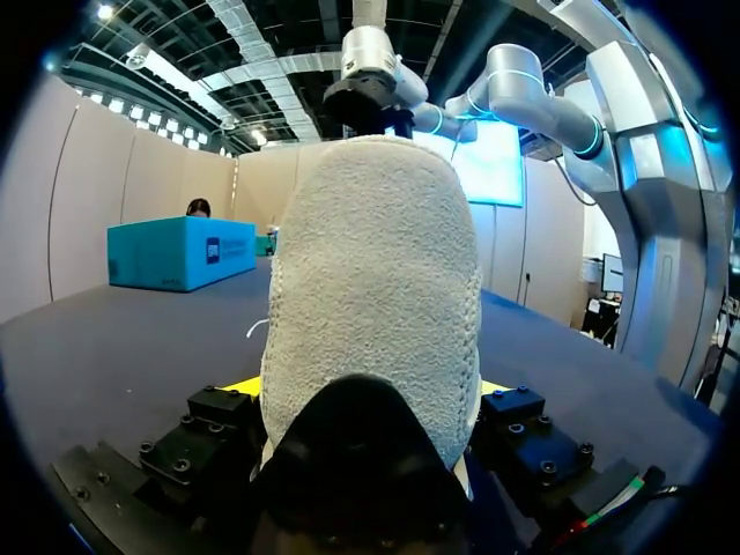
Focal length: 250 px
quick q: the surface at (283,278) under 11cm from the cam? Yes
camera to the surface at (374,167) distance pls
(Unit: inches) 2.3in
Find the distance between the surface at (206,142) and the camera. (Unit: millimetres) 4139mm
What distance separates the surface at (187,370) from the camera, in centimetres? 14.6cm
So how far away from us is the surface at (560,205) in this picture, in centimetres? 191.2cm
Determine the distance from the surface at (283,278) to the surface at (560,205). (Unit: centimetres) 290.0cm
